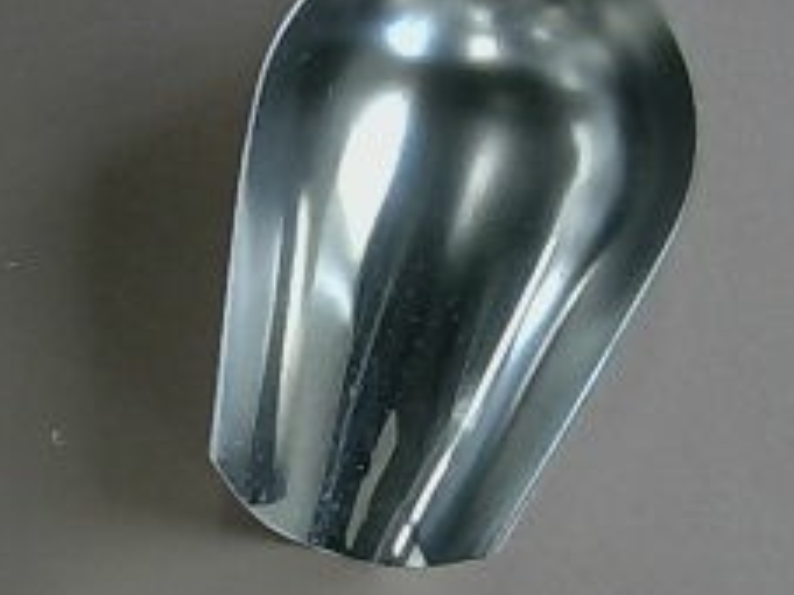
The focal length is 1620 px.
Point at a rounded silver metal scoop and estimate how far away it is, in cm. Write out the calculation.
Pixel: (477, 117)
Edge pixels: (282, 28), (690, 92)
Apparent size = √((690 - 282)² + (92 - 28)²) = 413 px
Actual size ≈ 8.8 cm
Distance from the camera = focal length × actual size / apparent size = 1620 × 8.8 / 413 = 34.5 cm
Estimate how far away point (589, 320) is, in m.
0.358
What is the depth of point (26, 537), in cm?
38.5
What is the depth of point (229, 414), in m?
0.366
